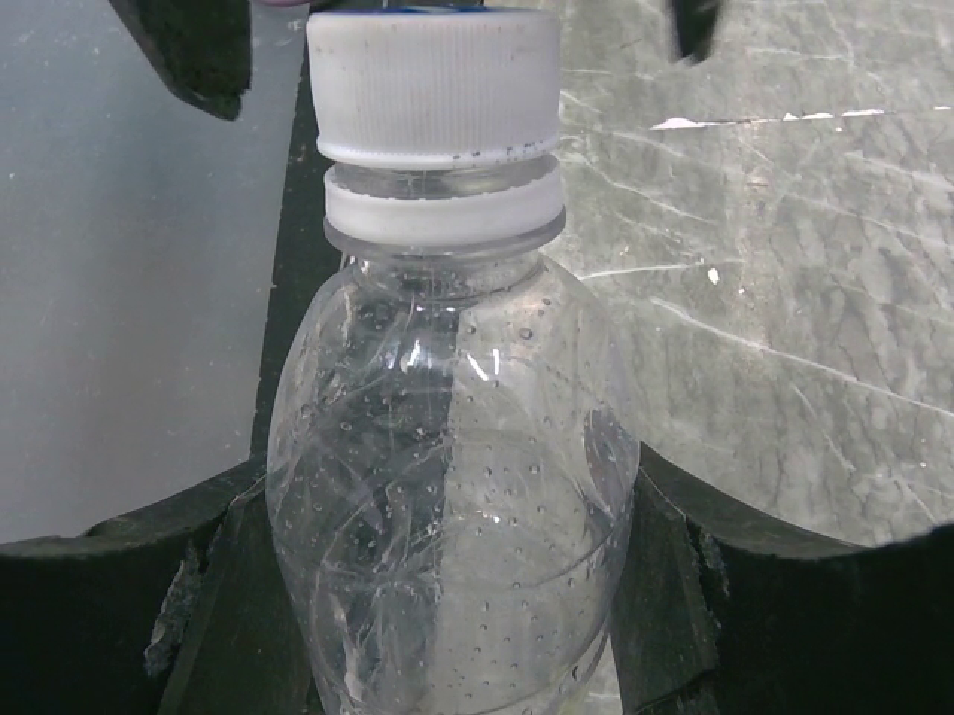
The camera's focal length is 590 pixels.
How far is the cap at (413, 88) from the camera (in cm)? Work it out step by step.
Physical span ≈ 2.7 cm
Edge pixels: (312, 88), (559, 88)
Span in the image = 559 - 312 = 247 px
Distance = focal length * physical span / span in the image = 590 * 2.7 / 247 = 6.4 cm
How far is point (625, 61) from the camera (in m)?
0.33
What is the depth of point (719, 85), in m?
0.31
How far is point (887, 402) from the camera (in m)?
0.26
